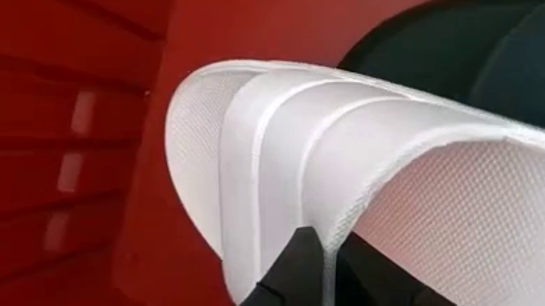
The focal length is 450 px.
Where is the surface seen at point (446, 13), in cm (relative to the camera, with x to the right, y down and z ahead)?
(8.7, -6.9, 22.4)

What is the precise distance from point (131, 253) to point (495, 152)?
0.232m

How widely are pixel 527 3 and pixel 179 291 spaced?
0.816 ft

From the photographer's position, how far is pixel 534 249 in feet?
0.410

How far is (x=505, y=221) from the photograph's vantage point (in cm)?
12.5

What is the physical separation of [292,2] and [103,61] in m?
0.111

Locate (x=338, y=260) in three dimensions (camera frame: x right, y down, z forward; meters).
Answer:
(0.013, 0.021, 0.088)

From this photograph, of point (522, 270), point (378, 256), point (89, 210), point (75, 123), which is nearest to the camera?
point (378, 256)

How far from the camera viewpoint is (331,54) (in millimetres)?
261

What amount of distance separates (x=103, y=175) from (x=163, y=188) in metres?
0.040

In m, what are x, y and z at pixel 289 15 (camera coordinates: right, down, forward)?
(0.010, -0.080, 0.266)

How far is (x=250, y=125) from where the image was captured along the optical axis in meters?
0.143

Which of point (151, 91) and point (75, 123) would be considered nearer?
point (75, 123)

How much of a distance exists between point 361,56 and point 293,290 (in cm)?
18.2

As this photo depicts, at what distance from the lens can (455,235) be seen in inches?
5.17

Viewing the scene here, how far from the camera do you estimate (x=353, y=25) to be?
10.19 inches

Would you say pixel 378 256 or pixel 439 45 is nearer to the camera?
pixel 378 256

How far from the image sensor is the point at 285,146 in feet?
0.415

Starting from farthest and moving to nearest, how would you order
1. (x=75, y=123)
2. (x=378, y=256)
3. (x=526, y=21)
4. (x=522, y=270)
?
(x=75, y=123), (x=526, y=21), (x=522, y=270), (x=378, y=256)

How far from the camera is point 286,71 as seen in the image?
161 millimetres

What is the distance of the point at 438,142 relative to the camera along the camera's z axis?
0.102 meters

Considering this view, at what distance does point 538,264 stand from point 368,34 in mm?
148

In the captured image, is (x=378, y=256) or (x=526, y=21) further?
(x=526, y=21)
